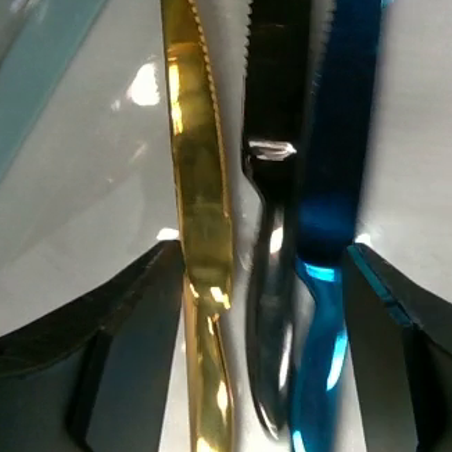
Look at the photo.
On which side, left or right, of the fingers is the blue handle at 315,391?
right
At what distance from the camera does the blue handle at 315,391 appear? In millimetres, please.
195
